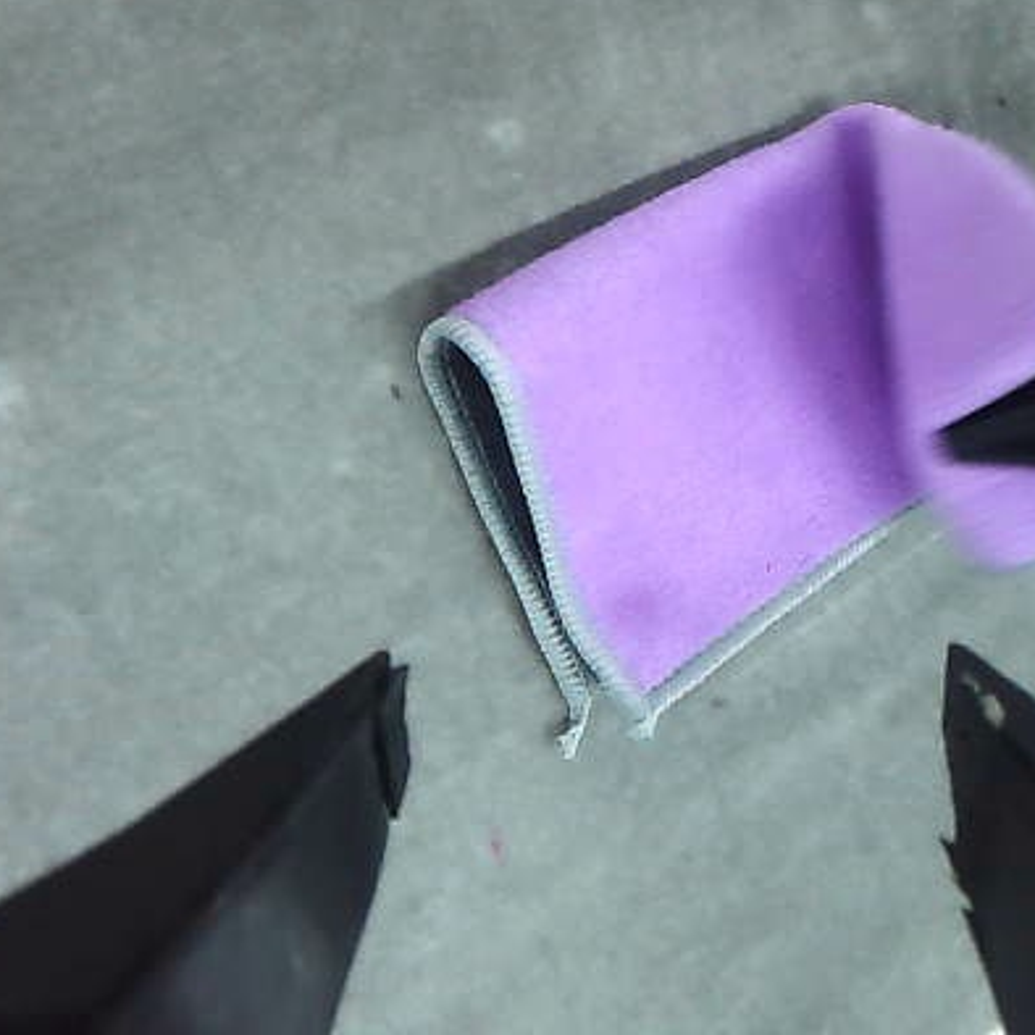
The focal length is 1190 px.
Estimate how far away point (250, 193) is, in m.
0.27
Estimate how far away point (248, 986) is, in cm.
8.6
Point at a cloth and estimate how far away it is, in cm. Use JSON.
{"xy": [694, 405], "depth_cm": 30.9}
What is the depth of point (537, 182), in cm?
30.3
